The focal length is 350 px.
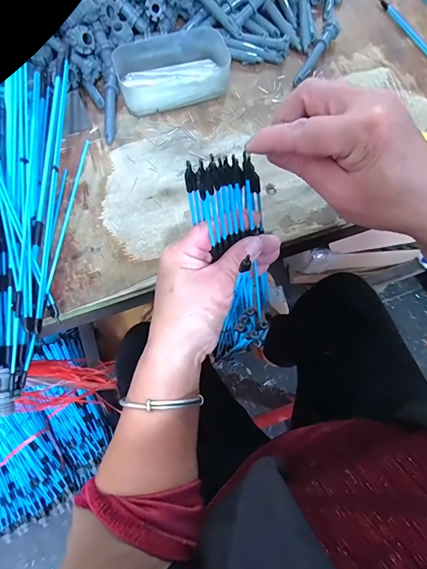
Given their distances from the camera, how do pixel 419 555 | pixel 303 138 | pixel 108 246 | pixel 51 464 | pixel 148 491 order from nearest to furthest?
pixel 419 555 < pixel 303 138 < pixel 148 491 < pixel 108 246 < pixel 51 464

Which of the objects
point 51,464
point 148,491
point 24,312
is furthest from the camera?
point 51,464

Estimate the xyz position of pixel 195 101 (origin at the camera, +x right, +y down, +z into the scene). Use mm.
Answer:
(-20, -205, 395)

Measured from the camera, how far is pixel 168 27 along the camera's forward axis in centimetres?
42.5

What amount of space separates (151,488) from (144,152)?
31.1 cm

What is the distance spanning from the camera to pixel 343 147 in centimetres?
19.1

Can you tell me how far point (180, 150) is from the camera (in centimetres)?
37.7

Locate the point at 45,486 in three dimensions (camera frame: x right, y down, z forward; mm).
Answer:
(-376, 453, 791)

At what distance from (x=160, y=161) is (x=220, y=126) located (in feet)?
0.257

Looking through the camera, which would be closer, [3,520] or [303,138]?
[303,138]

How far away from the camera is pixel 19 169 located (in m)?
0.303

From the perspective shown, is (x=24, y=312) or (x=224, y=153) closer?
(x=24, y=312)

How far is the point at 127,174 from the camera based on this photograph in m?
0.367

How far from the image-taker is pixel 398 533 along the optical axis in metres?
0.152

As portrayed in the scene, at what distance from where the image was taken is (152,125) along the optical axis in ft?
1.268

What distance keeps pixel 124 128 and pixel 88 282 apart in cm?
17.7

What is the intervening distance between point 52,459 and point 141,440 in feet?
2.293

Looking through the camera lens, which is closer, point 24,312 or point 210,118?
point 24,312

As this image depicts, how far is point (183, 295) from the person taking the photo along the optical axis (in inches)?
9.71

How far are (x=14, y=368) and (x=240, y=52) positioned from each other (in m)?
0.410

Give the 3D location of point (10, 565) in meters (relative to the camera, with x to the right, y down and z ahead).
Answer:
(-0.538, 0.747, 0.939)

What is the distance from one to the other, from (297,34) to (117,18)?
0.701ft

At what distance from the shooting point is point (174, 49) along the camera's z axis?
0.404m
